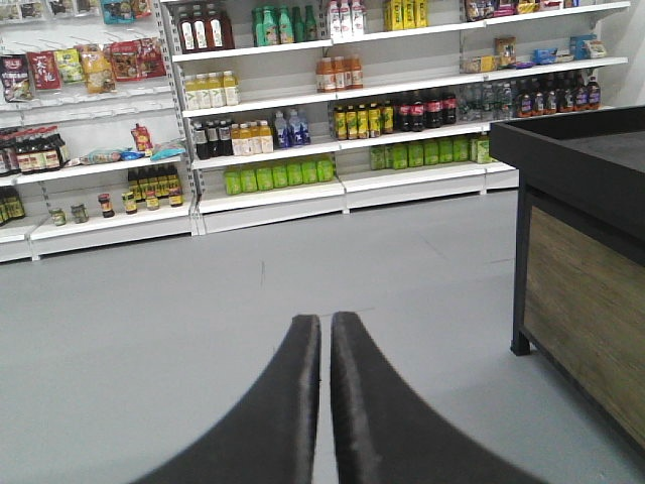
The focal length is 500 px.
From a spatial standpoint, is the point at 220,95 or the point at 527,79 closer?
the point at 220,95

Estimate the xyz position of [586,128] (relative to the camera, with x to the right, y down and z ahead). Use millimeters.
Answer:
(767, -283, 1452)

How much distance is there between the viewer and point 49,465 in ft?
4.607

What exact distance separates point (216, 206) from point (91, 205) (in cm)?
82.9

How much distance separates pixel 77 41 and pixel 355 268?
2117mm

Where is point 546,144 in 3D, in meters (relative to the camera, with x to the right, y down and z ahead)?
(0.528, -0.191, 1.172)

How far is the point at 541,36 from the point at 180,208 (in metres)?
2.580

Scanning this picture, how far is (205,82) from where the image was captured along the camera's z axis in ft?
9.252

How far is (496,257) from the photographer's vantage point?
232.6cm

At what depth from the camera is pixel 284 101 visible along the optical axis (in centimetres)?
290.5

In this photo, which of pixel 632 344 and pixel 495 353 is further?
pixel 495 353

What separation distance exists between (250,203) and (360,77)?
1030mm

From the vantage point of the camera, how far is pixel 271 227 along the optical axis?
302.5 cm

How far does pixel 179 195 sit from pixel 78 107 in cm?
80.0

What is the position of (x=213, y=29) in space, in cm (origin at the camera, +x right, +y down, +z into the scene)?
(-58.5, -107.7, 275.1)

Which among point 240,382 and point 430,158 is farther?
point 430,158

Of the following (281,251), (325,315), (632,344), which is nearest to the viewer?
(632,344)

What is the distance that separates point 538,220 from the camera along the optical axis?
1391 mm

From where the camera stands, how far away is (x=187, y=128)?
318.5cm

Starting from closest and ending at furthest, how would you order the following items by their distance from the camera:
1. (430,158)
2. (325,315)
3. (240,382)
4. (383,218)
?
(240,382), (325,315), (383,218), (430,158)

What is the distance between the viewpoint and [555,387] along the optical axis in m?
1.480

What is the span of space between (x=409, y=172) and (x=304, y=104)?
80.7 cm

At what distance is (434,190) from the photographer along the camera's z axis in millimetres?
3143
